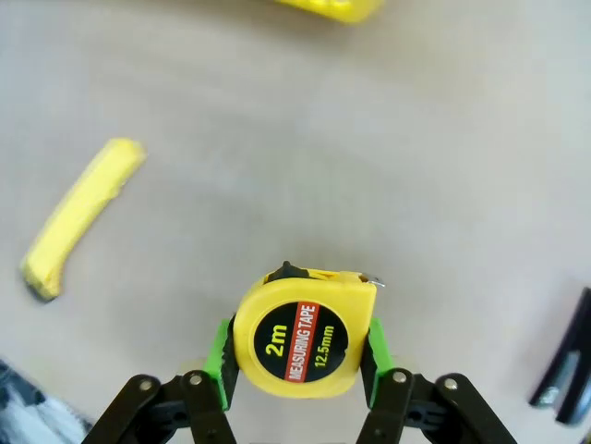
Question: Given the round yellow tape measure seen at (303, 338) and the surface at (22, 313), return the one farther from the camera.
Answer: the surface at (22, 313)

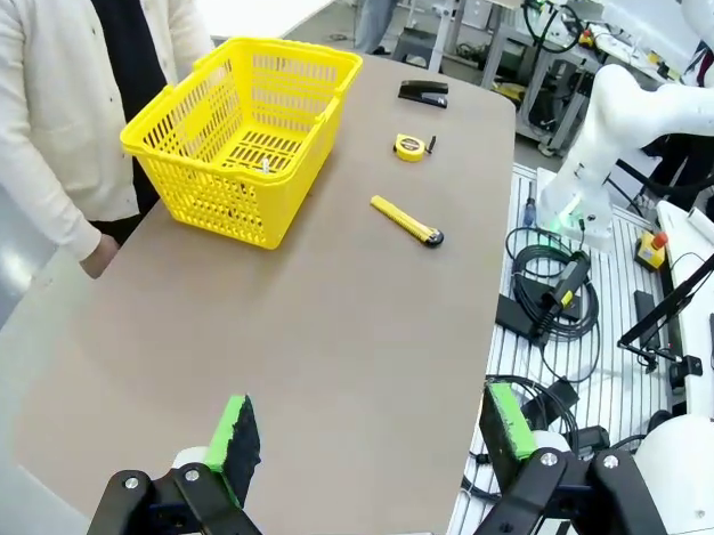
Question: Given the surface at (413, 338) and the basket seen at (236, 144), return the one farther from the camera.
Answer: the basket seen at (236, 144)

